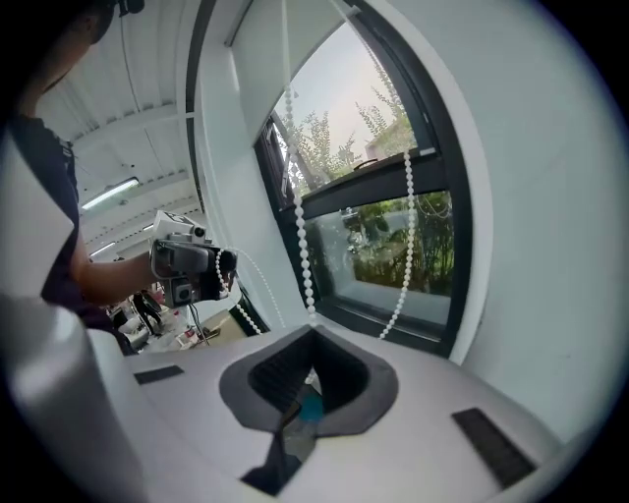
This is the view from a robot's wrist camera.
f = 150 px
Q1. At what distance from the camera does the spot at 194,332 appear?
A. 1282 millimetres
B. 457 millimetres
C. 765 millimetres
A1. C

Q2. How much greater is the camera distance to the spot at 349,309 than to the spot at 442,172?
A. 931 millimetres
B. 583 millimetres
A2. B

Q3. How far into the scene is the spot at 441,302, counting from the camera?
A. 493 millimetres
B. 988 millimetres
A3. A

